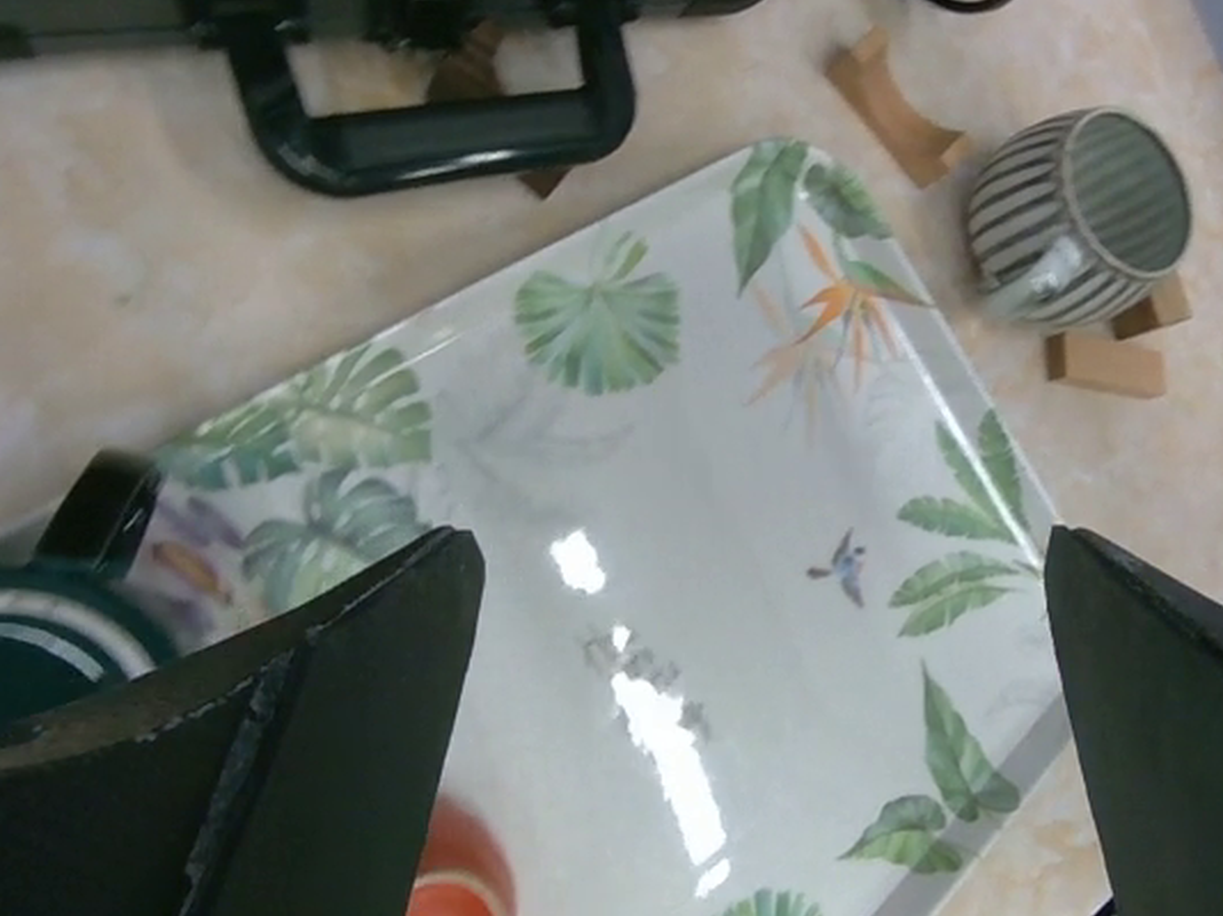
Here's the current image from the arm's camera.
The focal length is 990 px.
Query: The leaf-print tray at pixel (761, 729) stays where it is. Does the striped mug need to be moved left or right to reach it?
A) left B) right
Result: A) left
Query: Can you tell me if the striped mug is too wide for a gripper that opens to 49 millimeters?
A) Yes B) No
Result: A) Yes
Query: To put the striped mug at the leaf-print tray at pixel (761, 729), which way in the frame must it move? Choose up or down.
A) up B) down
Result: B) down
